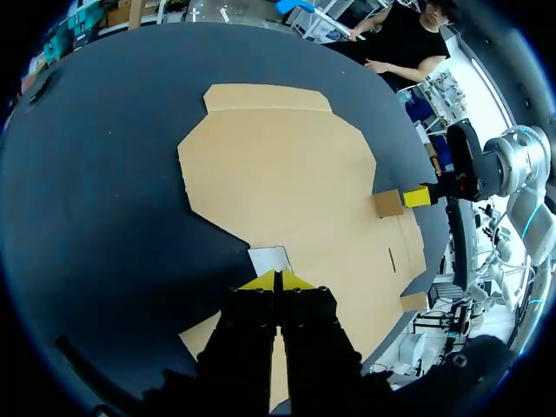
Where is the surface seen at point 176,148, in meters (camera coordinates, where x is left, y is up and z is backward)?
(0.090, 0.049, -0.138)

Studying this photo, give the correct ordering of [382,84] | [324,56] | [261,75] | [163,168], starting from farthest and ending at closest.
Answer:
[382,84] → [324,56] → [261,75] → [163,168]

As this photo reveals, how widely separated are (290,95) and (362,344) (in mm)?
345

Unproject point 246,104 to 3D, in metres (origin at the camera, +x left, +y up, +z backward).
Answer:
(0.037, 0.111, -0.180)

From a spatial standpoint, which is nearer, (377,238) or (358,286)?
(358,286)

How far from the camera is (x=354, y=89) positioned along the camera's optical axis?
1.058ft

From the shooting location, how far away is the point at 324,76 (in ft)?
0.92

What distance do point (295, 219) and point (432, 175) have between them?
0.58 metres

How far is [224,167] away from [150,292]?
0.12m

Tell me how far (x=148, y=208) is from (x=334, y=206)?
0.593 feet

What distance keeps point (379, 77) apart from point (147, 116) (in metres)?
0.73

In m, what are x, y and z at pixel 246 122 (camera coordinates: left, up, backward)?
(0.034, 0.084, -0.174)

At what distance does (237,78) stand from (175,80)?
79 mm

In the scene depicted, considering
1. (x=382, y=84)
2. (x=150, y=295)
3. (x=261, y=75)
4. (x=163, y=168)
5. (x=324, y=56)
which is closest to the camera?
(x=150, y=295)

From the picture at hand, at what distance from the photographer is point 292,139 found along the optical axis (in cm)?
19.6

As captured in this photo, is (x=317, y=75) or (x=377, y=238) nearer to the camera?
(x=377, y=238)

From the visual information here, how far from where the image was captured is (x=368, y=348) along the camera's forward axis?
17.1 centimetres

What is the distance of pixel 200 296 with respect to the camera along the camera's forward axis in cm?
11.9

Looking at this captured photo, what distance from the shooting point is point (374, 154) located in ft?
0.90

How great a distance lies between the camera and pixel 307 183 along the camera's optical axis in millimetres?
188

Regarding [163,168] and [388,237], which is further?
[388,237]

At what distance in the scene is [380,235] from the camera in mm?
226

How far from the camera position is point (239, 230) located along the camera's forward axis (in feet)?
0.47
